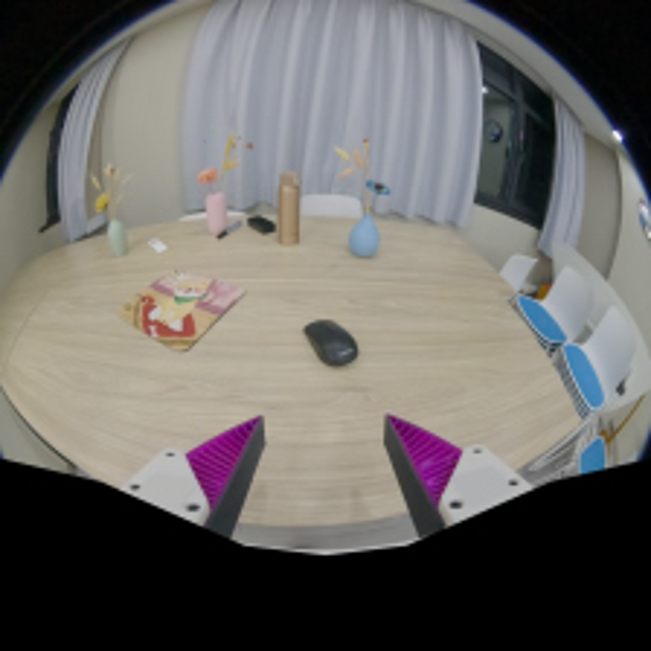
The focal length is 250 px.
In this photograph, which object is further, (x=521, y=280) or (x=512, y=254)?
(x=512, y=254)

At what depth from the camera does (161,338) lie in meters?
0.392

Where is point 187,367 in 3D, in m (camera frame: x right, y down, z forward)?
(-0.221, 0.069, 0.360)

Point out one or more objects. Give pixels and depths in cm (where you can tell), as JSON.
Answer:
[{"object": "blue vase", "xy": [367, 233], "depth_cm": 64.0}, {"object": "pink vase", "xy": [213, 210], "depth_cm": 70.2}, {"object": "small vase", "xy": [114, 231]}, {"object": "round light-wood table", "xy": [437, 335], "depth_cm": 47.8}, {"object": "black computer mouse", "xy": [332, 341], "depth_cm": 39.4}, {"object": "brown box", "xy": [292, 204], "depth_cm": 64.2}]

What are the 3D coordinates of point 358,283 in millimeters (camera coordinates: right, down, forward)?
(78, -97, 592)

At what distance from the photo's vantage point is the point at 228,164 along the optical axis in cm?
61.3

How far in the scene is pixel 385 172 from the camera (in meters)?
1.145

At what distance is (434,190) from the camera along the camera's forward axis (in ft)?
4.156

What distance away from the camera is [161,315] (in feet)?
1.445

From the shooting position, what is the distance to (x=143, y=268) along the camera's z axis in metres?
0.580

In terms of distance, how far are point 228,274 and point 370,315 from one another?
13.72 inches

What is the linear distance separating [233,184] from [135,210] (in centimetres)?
72.8

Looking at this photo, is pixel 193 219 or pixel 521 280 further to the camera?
pixel 521 280

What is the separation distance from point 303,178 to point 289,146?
200 mm

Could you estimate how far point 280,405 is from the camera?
0.333 metres

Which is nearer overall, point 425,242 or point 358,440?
point 358,440

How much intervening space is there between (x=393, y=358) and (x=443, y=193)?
1.306 m

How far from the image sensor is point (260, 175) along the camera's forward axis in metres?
1.169
